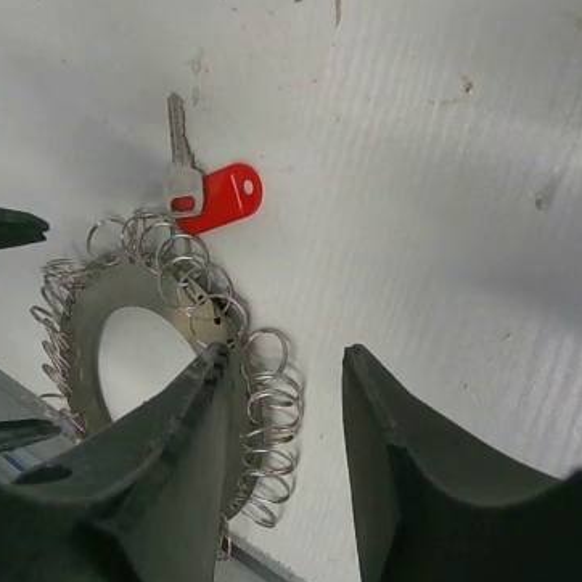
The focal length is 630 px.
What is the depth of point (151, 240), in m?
0.287
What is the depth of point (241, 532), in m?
0.290
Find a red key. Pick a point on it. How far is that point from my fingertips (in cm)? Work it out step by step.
Where the fingertips would meet: at (287, 356), depth ≈ 14.9 cm
Red key: at (235, 185), depth ≈ 25.4 cm
Ahead = object depth − fingertip depth = 25.4 − 14.9 = 10.5 cm
Right of the fingertips ≈ -2.2 cm
Down from the fingertips ≈ -5.7 cm
Distance = √(ahead² + right² + down²) = √(10.5² + (-2.2)² + (-5.7)²) = 12.1 cm
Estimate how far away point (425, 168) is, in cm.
20.9
